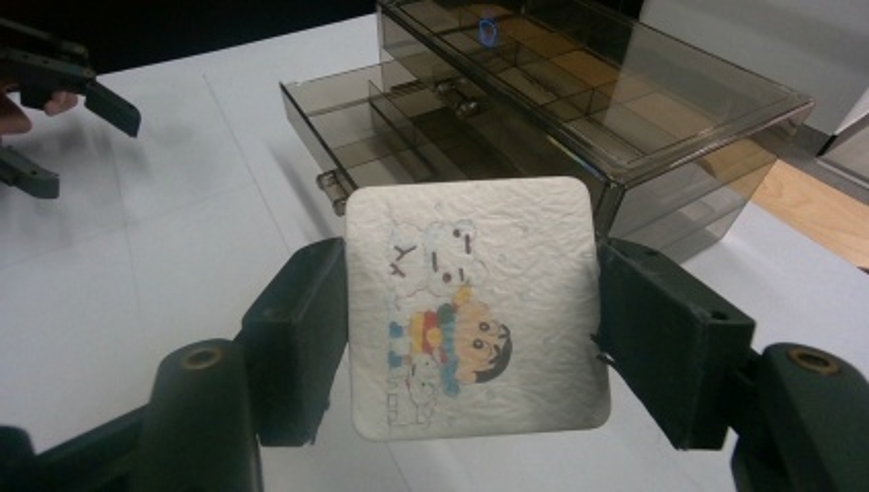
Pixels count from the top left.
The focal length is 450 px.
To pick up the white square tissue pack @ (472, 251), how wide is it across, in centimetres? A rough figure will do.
5cm
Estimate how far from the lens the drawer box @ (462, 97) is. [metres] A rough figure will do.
0.25m
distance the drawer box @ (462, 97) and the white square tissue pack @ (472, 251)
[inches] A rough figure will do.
7in
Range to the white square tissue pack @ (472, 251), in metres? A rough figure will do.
0.09m
